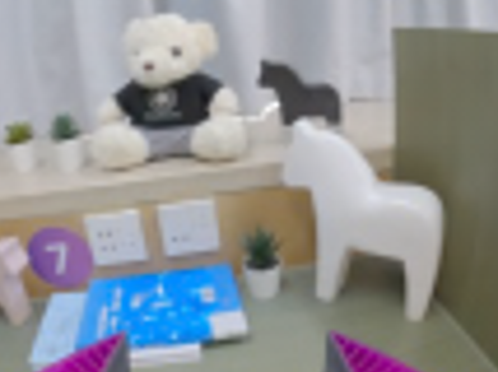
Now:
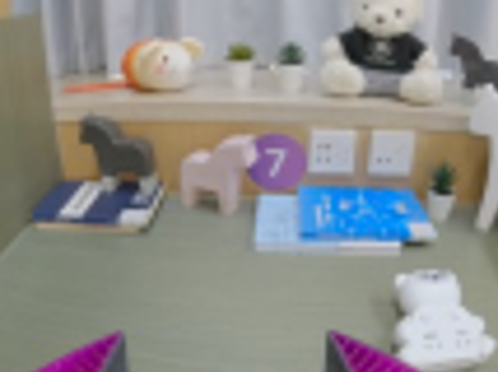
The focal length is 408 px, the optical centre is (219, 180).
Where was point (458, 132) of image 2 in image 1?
[270, 187]
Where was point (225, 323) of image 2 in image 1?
out of view
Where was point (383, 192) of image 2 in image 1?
[191, 275]
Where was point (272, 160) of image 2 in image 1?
[54, 256]
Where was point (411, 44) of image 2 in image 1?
[201, 86]
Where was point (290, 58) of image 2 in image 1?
[63, 132]
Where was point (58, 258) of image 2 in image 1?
out of view
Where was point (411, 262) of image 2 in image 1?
[215, 369]
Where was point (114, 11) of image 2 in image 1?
out of view
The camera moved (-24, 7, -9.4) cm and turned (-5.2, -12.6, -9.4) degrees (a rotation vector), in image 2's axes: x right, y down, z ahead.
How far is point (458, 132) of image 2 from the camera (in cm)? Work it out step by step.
Match in image 1: (270, 187)
Lens distortion: too large to triangulate
Depth by eye ≈ 68.6 cm
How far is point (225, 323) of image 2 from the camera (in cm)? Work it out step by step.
Match in image 1: out of view, so can't triangulate
Depth by eye ≈ 50.3 cm
